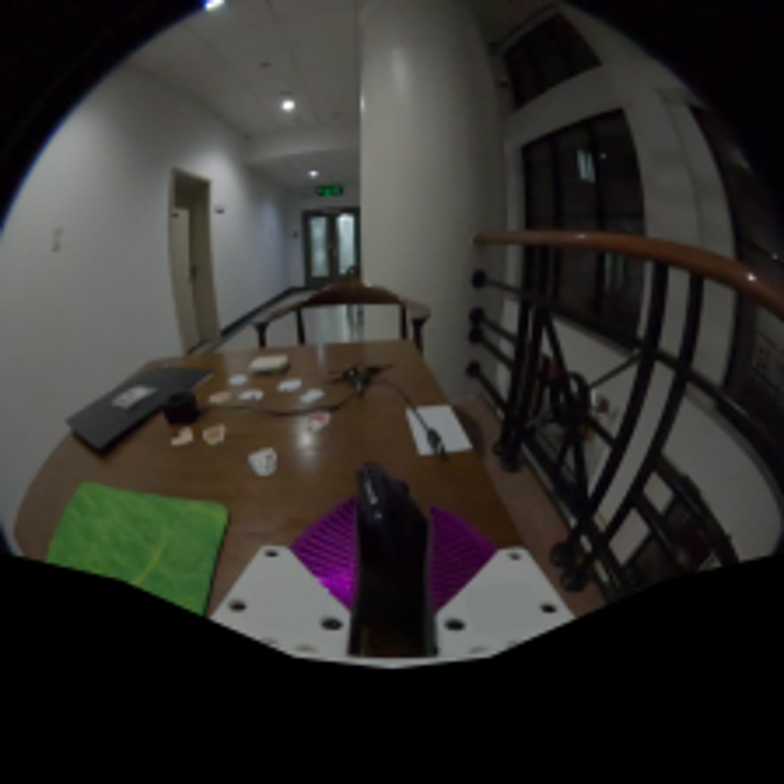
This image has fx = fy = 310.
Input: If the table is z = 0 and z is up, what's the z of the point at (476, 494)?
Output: About 0.0 cm.
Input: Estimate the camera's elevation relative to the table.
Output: About 20.2 cm.
